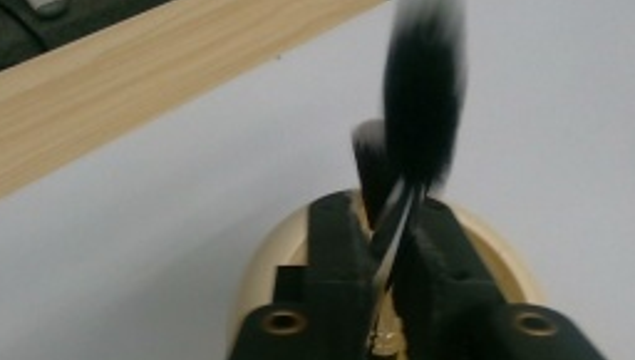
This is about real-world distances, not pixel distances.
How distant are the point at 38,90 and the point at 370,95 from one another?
20.2 cm

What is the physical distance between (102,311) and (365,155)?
157 millimetres

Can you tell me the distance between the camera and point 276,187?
29.2cm

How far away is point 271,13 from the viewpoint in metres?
0.395

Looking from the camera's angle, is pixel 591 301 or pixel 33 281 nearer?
pixel 33 281

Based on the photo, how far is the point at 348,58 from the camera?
35.3 centimetres

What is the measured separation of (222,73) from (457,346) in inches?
12.07

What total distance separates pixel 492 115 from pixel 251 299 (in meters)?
0.242

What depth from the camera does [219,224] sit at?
27.5 cm

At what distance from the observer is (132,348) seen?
23.6 cm

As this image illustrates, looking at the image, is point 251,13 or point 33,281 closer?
point 33,281

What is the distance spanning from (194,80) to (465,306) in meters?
0.303

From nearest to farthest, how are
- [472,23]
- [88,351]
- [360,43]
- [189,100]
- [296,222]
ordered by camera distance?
1. [296,222]
2. [88,351]
3. [189,100]
4. [360,43]
5. [472,23]

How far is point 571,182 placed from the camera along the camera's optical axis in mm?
322

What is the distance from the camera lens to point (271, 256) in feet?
0.535

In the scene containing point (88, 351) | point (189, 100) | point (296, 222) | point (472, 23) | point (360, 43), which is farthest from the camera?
point (472, 23)

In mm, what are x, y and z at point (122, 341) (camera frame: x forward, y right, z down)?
(237, -86, 72)

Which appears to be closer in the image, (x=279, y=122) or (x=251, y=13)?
(x=279, y=122)

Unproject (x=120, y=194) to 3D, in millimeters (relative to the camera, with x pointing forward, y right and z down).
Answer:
(275, -100, 8)

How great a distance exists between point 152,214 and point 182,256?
0.028m

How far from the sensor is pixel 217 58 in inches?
14.37

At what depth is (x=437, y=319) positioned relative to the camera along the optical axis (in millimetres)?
78

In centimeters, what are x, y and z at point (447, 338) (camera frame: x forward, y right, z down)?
(7.9, 1.9, 2.4)
